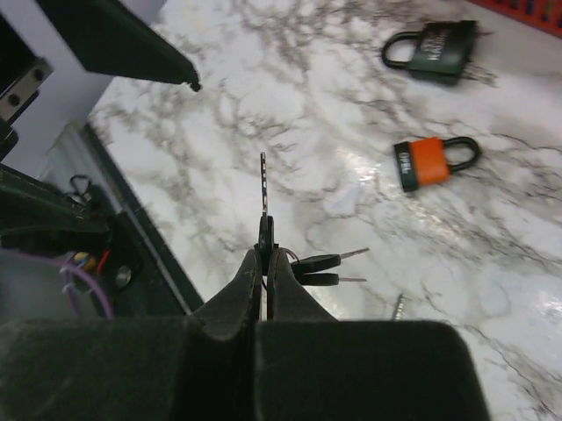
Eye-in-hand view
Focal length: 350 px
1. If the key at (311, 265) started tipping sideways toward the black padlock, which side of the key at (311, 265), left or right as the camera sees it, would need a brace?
right
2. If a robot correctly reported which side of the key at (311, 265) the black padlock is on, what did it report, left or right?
right
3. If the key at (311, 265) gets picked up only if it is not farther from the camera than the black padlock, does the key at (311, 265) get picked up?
yes
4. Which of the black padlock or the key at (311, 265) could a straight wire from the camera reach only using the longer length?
the black padlock
